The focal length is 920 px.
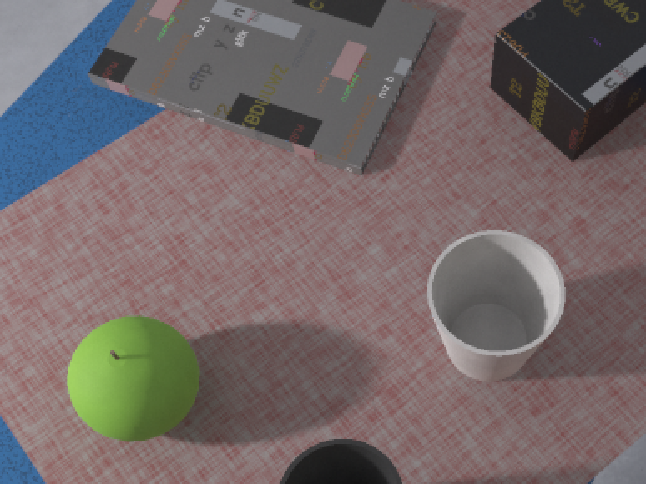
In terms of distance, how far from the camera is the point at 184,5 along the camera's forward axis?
797 millimetres

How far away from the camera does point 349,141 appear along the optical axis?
0.721m

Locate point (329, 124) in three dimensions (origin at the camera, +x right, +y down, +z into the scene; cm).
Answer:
(0.6, -9.1, 73.0)

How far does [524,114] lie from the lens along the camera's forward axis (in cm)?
72.5

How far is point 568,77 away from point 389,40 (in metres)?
0.163

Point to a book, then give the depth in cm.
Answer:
(267, 52), 76.8 cm

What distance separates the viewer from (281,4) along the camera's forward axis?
79.0cm

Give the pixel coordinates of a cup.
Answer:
(494, 301)

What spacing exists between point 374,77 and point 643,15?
0.697 ft

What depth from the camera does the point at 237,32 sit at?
0.780 meters

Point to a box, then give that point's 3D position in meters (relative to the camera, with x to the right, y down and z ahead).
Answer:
(608, 40), at (0.211, -0.150, 0.676)

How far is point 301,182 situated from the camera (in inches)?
28.48

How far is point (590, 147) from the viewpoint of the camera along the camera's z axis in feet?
2.335

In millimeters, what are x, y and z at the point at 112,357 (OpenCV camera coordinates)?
(-129, 72, 589)

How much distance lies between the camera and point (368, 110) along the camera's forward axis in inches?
28.85

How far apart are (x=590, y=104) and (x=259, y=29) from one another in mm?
282
